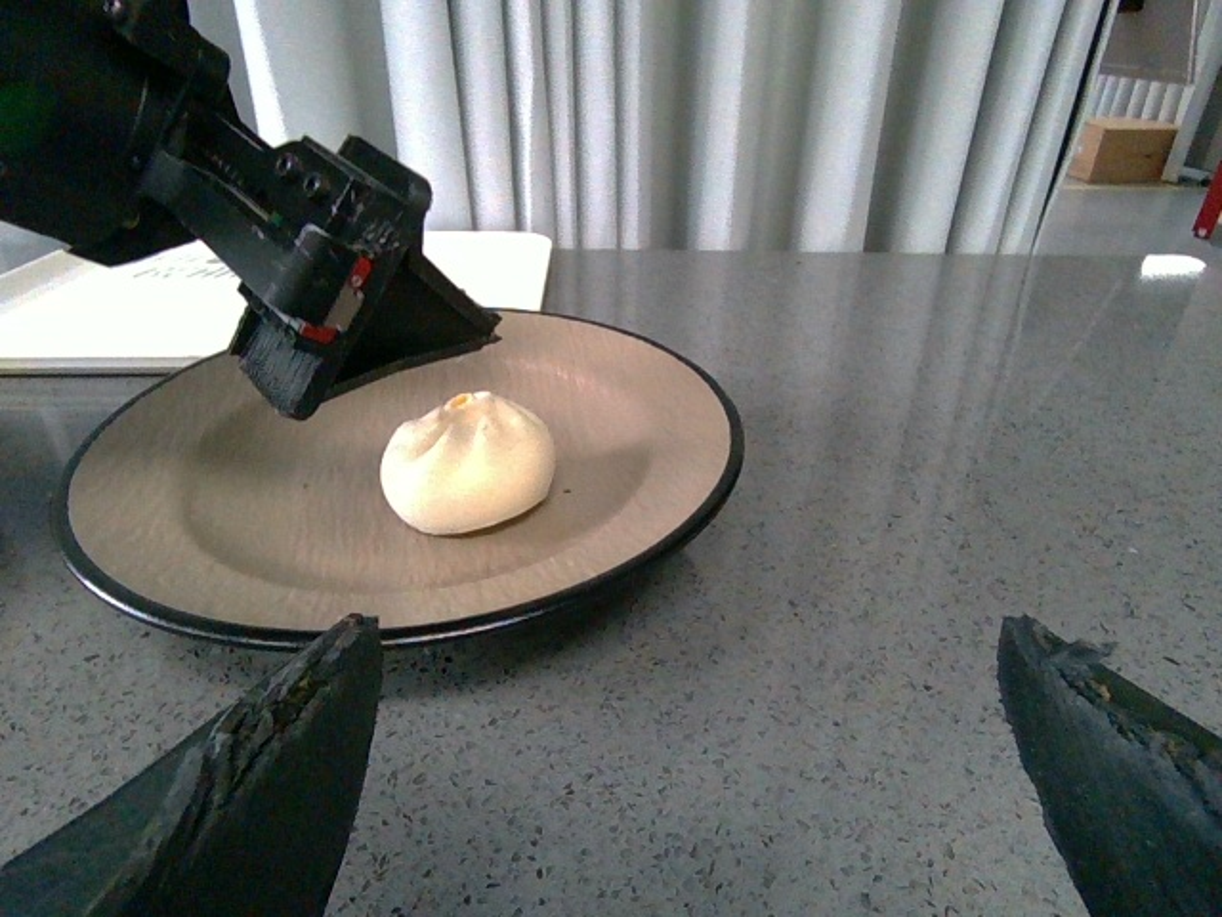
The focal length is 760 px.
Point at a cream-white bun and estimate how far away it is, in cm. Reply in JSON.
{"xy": [468, 467], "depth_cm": 23.8}
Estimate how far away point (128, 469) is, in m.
0.247
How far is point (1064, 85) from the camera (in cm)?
59.4
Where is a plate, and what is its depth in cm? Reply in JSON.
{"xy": [226, 520], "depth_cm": 24.8}
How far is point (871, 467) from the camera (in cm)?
34.3
